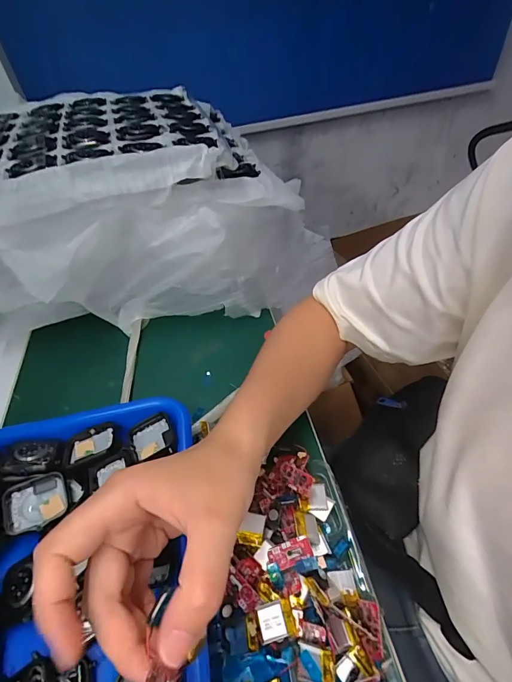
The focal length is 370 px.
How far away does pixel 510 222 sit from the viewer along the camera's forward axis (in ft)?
0.709

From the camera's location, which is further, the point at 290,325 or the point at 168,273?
the point at 168,273

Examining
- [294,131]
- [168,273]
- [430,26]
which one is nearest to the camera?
[168,273]

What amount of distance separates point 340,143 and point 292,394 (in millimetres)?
1057

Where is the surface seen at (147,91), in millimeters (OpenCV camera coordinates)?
(-138, -316, 472)

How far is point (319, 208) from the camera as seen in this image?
122.6cm

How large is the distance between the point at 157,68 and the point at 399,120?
98.3 cm

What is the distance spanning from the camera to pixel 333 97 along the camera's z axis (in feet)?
2.688

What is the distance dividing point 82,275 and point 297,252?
245 mm

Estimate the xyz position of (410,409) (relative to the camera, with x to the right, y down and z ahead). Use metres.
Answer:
(0.177, 0.079, 0.427)

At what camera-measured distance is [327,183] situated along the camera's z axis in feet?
3.888

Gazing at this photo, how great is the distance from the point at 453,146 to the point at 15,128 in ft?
4.378

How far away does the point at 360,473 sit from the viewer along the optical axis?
393mm

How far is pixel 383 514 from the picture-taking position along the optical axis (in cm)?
37.4

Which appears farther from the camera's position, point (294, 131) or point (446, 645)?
point (294, 131)

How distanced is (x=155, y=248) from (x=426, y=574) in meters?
0.417

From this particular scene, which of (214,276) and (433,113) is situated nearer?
(214,276)

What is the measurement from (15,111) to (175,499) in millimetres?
531

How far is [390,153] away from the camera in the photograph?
1.218 meters

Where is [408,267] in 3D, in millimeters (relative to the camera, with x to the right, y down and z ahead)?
(114, -55, 278)

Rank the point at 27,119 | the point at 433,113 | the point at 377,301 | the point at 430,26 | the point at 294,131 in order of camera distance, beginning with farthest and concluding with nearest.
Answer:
1. the point at 433,113
2. the point at 294,131
3. the point at 430,26
4. the point at 27,119
5. the point at 377,301

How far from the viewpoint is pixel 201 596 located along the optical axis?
0.152 metres

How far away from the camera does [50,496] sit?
284mm
